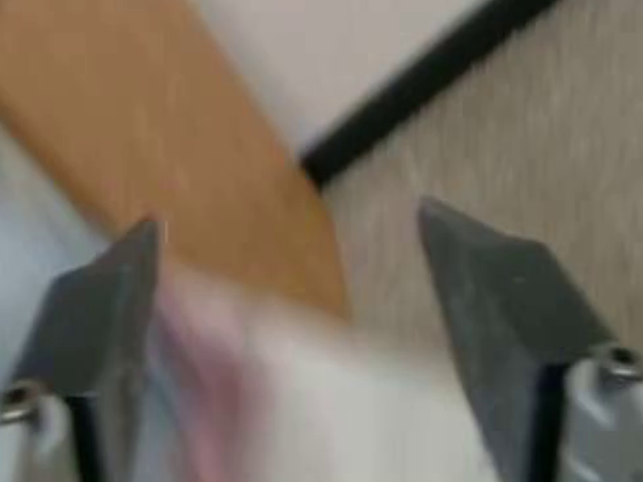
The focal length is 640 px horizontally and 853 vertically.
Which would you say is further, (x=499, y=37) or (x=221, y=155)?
(x=499, y=37)

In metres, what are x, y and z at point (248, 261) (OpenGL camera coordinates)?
(-0.059, -0.012, -0.514)

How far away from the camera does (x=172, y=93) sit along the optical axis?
19.93 inches

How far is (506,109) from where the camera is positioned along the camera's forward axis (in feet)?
2.38

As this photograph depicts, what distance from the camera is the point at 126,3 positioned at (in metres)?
0.49

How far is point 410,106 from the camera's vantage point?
2.590 ft

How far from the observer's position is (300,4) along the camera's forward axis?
0.70m

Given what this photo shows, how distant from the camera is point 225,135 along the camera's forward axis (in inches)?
23.10

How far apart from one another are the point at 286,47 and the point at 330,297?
0.719ft

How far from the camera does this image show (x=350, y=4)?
0.71 m

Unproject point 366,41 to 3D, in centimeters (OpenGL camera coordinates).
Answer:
(5.0, 17.2, -73.8)

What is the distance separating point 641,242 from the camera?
58.1 centimetres

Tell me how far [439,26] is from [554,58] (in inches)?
4.89

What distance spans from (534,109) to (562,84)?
0.03 metres

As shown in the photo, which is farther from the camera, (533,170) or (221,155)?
(533,170)

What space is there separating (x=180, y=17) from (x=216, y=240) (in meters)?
0.21

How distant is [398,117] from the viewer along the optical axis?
0.79m

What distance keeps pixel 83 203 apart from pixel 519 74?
1.763ft

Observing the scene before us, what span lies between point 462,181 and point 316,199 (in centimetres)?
17.0

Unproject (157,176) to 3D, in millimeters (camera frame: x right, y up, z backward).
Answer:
(-111, 33, -429)
